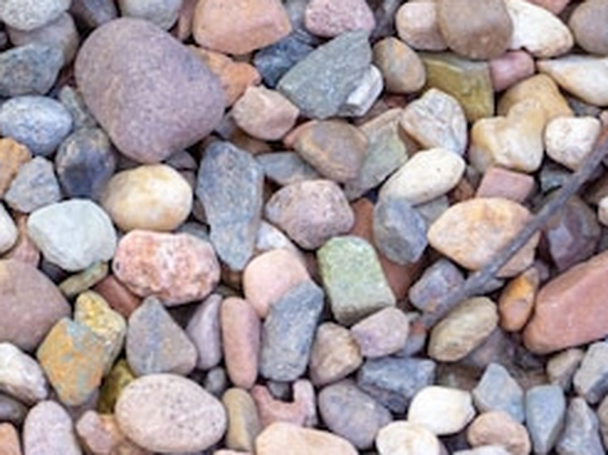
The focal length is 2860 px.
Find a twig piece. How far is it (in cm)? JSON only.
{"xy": [569, 184], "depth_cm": 69.8}
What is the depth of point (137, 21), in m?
0.712
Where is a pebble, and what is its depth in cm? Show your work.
Location: (169, 414)
Endpoints: (117, 404), (223, 426)
Apparent size = sqrt((223 - 117)^2 + (426 - 404)^2) = 108 px
Real size: about 2.5 cm
Depth = focal length * real size / apparent size = 2860 * 2.5 / 108 = 66.2 cm
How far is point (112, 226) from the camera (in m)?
0.696
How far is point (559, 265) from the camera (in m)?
0.701
